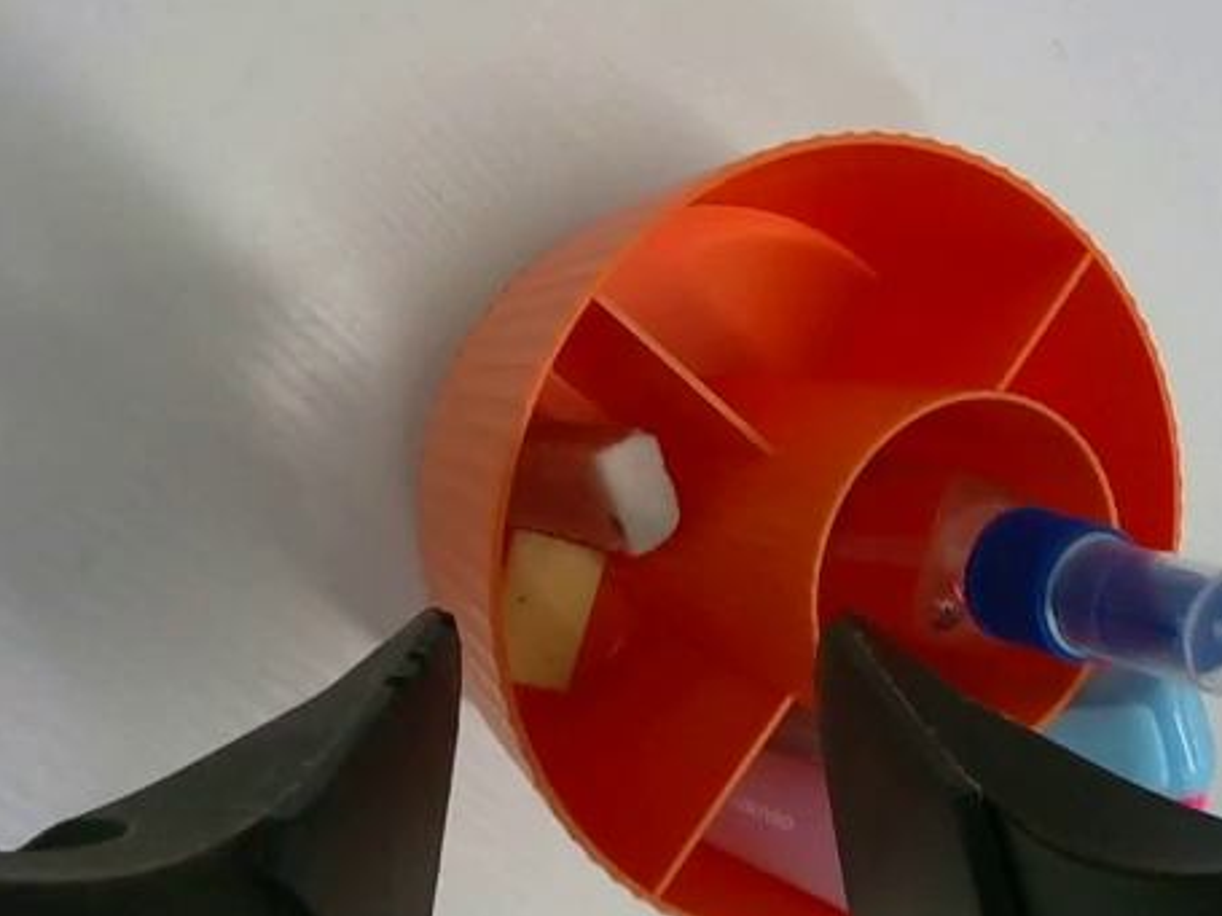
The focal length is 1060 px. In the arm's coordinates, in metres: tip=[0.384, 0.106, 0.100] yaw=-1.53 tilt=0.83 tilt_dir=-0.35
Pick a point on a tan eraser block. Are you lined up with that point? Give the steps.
Tan eraser block: pixel (551, 578)
Spot straight below the gripper: (501, 558)
Offset right in the picture ≈ 0.011 m
Offset up in the picture ≈ -0.005 m
Picture right, in the arm's axes = (cos(yaw), sin(yaw)) = (cos(-1.53), sin(-1.53)) = (0.041, -0.999)
Picture up, in the arm's axes = (-sin(yaw), cos(yaw)) = (0.999, 0.041)
Move = offset right × picture right + offset up × picture up = 0.011 × (0.041, -0.999) + (-0.005) × (0.999, 0.041) = (-0.005, -0.011) m
New position = tip + move = (0.384, 0.106) + (-0.005, -0.011) = (0.379, 0.095) m
Length of the move = √((-0.005)² + (-0.011)²) = 0.012 m
Lined up (within 0.02 m)? 0.012 < 0.02, so yes
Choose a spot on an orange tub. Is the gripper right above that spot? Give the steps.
Orange tub: pixel (850, 323)
Spot straight below the gripper: (501, 558)
Offset right in the picture ≈ 0.091 m
Offset up in the picture ≈ 0.049 m
Picture right, in the arm's axes = (cos(yaw), sin(yaw)) = (cos(-1.53), sin(-1.53)) = (0.041, -0.999)
Picture up, in the arm's axes = (-sin(yaw), cos(yaw)) = (0.999, 0.041)
Move = offset right × picture right + offset up × picture up = 0.091 × (0.041, -0.999) + 0.049 × (0.999, 0.041) = (0.053, -0.089) m
New position = tip + move = (0.384, 0.106) + (0.053, -0.089) = (0.437, 0.017) m
Length of the move = √(0.053² + (-0.089)²) = 0.104 m
Lined up (within 0.02 m)? 0.104 ≥ 0.02, so no
